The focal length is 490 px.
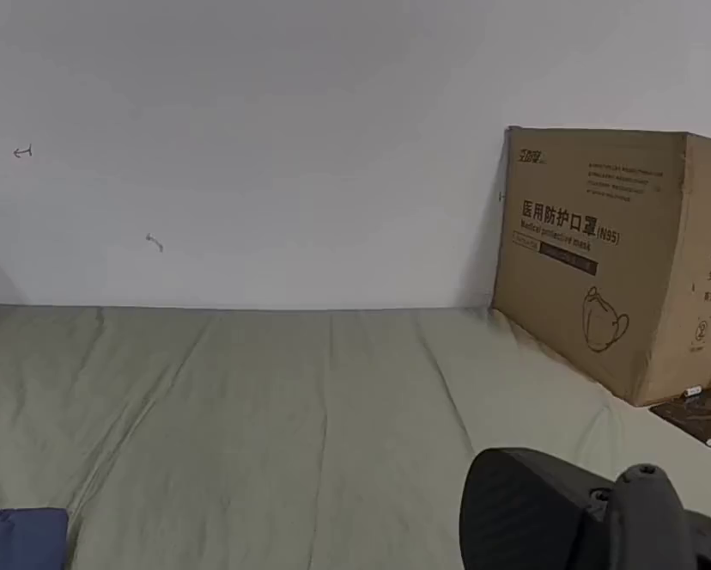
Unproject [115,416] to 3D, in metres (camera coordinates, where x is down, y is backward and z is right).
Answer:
(0.204, -0.647, -0.343)

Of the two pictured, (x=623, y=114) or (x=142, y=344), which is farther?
(x=623, y=114)

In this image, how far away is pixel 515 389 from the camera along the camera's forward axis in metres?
0.896

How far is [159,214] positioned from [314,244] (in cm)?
38.7

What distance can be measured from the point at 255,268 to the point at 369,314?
1.006ft

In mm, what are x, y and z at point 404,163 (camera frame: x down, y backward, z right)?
(-299, -1214, 131)

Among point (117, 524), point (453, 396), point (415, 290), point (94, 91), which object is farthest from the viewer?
point (415, 290)

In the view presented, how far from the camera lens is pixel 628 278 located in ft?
2.936

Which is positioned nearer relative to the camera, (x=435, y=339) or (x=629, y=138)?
(x=629, y=138)

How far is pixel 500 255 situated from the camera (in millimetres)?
1356

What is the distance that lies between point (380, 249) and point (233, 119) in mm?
491

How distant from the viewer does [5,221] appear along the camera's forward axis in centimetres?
95.9

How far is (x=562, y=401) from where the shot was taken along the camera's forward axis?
859mm

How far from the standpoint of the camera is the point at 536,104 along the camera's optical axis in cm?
127.9

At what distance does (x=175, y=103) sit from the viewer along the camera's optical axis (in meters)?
1.011

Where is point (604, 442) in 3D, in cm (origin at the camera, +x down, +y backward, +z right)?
(25.2, -72.1, 41.3)

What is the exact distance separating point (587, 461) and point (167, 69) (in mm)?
1124

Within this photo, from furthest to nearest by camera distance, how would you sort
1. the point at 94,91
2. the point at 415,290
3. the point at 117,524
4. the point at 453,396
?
the point at 415,290, the point at 94,91, the point at 453,396, the point at 117,524

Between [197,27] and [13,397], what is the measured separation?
88.0 centimetres

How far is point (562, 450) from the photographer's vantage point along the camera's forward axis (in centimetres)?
69.7

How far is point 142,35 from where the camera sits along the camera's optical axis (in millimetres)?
941

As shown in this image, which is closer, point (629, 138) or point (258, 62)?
point (629, 138)

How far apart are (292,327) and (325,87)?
57.0 centimetres
